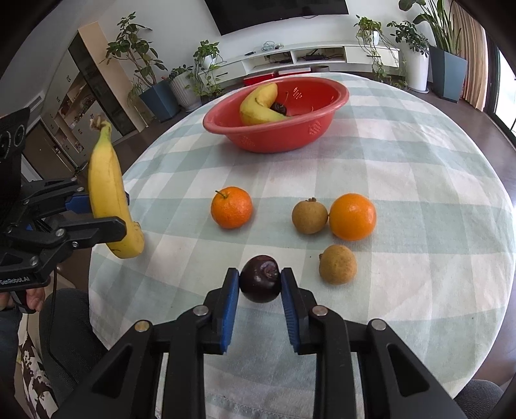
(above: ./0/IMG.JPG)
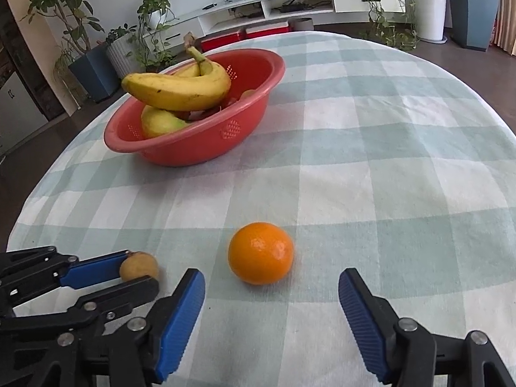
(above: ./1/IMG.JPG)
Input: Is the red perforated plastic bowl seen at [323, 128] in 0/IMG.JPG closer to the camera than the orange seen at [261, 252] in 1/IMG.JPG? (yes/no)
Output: No
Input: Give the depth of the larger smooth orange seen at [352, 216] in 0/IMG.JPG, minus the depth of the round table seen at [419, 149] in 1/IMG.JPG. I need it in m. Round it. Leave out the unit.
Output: -0.06
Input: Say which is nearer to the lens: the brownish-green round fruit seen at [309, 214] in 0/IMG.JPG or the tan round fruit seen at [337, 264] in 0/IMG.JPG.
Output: tan round fruit
